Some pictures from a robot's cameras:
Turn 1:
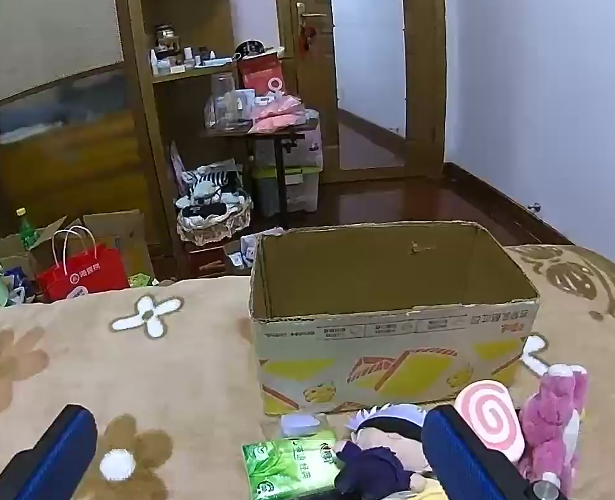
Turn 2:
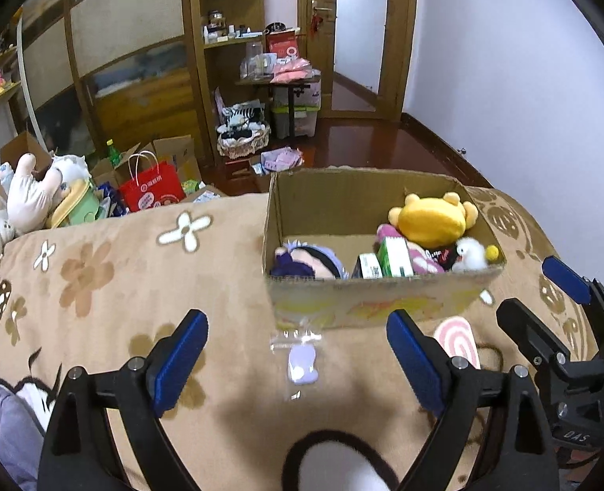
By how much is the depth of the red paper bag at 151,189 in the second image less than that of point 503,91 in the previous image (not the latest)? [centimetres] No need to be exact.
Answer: 86 cm.
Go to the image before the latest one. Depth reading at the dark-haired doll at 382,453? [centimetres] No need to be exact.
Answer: Approximately 23 cm.
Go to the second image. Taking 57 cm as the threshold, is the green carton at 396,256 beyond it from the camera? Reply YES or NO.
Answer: NO.
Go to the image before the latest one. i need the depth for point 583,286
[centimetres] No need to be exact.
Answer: Approximately 47 cm.
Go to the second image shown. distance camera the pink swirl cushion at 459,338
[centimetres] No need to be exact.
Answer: Approximately 20 cm.
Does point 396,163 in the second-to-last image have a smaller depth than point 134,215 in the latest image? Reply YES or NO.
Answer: NO.
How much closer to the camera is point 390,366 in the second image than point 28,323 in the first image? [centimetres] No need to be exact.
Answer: 22 cm.
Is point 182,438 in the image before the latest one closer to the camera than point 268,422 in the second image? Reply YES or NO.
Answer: NO.
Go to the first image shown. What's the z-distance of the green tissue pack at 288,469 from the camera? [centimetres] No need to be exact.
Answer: Approximately 25 cm.
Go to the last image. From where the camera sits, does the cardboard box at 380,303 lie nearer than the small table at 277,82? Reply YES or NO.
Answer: YES.
